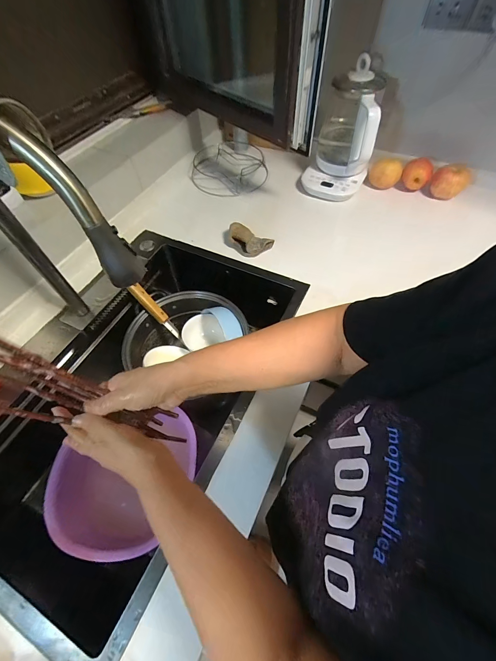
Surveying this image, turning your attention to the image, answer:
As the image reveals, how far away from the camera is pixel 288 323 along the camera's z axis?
1.106 ft

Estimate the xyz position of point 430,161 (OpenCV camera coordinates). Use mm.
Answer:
(514, -474, 806)

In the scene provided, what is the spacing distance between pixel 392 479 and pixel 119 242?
38.1cm

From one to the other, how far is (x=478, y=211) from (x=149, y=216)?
910 millimetres

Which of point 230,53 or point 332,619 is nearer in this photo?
point 332,619

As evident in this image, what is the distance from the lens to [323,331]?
1.063 feet

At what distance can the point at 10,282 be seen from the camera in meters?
0.58

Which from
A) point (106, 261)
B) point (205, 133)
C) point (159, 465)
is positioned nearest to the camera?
point (159, 465)

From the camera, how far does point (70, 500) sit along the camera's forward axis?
1.623ft

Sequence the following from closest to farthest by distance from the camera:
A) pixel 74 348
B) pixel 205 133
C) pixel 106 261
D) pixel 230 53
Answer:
1. pixel 106 261
2. pixel 74 348
3. pixel 230 53
4. pixel 205 133

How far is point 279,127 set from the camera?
62.1 cm

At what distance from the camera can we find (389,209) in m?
0.84

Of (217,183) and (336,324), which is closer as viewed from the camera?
(336,324)

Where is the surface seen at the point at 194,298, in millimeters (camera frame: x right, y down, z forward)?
(-132, -78, 708)

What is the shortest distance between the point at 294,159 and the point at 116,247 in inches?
27.89

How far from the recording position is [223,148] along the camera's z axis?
91.9cm

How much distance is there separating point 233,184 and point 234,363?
0.68 metres

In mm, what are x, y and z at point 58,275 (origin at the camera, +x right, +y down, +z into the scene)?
(-339, -99, 512)

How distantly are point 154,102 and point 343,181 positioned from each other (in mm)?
573

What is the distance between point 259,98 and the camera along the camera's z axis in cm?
86.2

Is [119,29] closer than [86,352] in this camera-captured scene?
No

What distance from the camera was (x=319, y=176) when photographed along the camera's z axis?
82.0 centimetres

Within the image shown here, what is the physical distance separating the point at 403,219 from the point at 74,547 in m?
1.07
